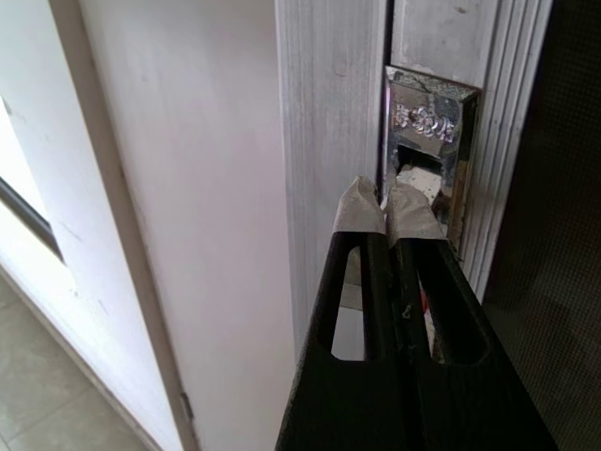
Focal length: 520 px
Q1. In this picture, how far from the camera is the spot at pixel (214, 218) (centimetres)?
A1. roughly 70 centimetres

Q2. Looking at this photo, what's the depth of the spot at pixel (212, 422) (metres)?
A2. roughly 1.16 metres

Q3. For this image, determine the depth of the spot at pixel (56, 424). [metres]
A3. roughly 1.75 metres

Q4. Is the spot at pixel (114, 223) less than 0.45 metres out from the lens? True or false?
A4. false

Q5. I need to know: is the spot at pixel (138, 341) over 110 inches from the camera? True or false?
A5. false

